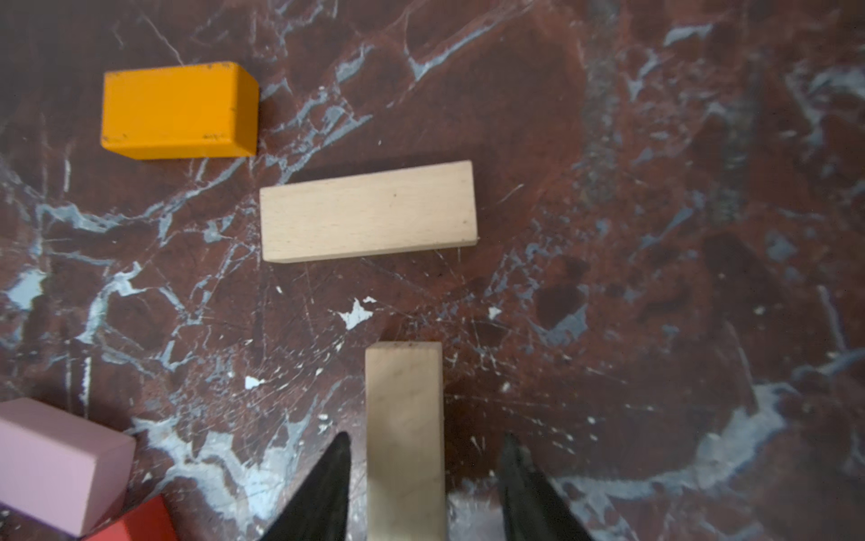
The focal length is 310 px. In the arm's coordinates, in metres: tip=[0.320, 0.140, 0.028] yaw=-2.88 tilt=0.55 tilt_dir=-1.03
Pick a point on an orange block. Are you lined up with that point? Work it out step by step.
Orange block: pixel (142, 521)
Where the gripper would land: (427, 422)
Offset right in the image ≈ -0.108 m
Offset up in the image ≈ -0.037 m
Image right, in the arm's axes = (cos(yaw), sin(yaw)) = (cos(-2.88), sin(-2.88)) = (-0.966, -0.259)
Image up, in the arm's axes = (-sin(yaw), cos(yaw)) = (0.259, -0.966)
Move = offset right × image right + offset up × image up = -0.108 × (-0.966, -0.259) + (-0.037) × (0.259, -0.966) = (0.095, 0.064) m
Goal = tip + move = (0.320, 0.140) + (0.095, 0.064) = (0.415, 0.204) m
Length of the move = √(0.095² + 0.064²) = 0.115 m
Lined up (within 0.02 m)? 0.115 ≥ 0.02, so no
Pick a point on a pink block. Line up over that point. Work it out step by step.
Pink block: pixel (64, 457)
Where the gripper would land: (427, 422)
Offset right in the image ≈ -0.137 m
Offset up in the image ≈ -0.014 m
Image right, in the arm's axes = (cos(yaw), sin(yaw)) = (cos(-2.88), sin(-2.88)) = (-0.966, -0.259)
Image up, in the arm's axes = (-sin(yaw), cos(yaw)) = (0.259, -0.966)
Move = offset right × image right + offset up × image up = -0.137 × (-0.966, -0.259) + (-0.014) × (0.259, -0.966) = (0.129, 0.049) m
Goal = tip + move = (0.320, 0.140) + (0.129, 0.049) = (0.449, 0.189) m
Length of the move = √(0.129² + 0.049²) = 0.138 m
Already lined up (within 0.02 m)? 0.138 ≥ 0.02, so no
